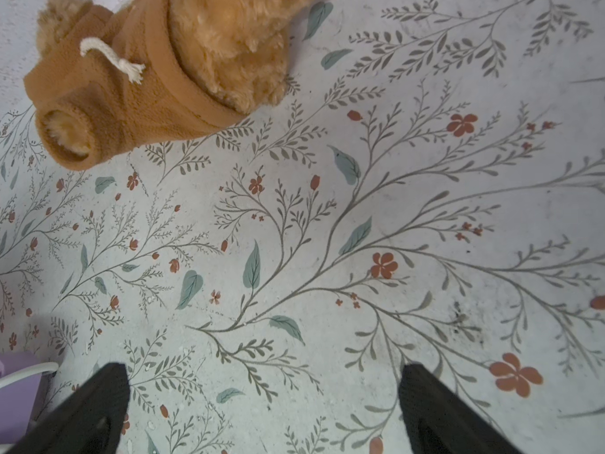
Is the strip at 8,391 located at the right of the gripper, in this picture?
no
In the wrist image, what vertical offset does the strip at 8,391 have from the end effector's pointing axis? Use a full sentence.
Seen from the wrist camera, the strip at 8,391 sits off the gripper axis vertically, at 0.162 m down.
